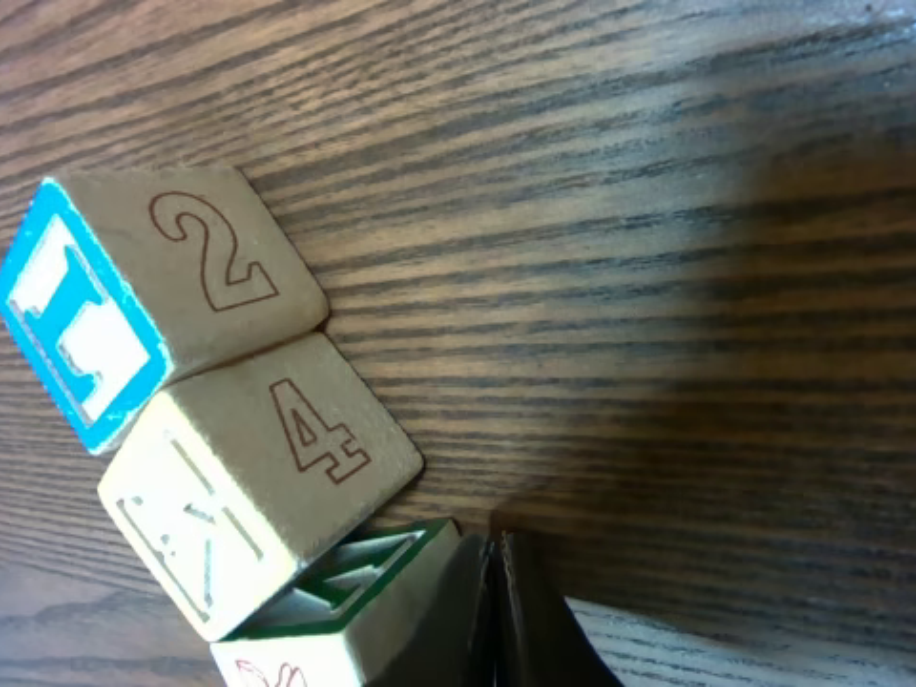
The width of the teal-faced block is 4.1 centimeters.
